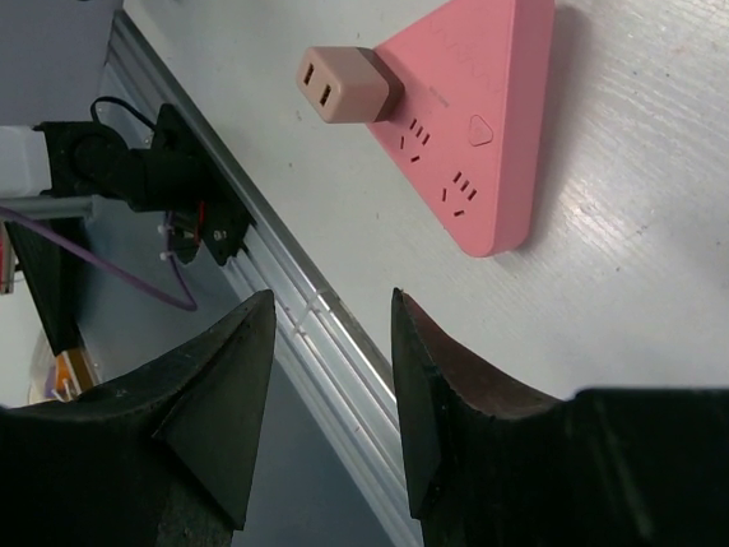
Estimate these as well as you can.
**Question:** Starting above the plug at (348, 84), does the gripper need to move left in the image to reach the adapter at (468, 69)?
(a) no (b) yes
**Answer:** (a)

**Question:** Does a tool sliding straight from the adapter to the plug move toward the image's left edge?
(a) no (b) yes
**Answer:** (b)

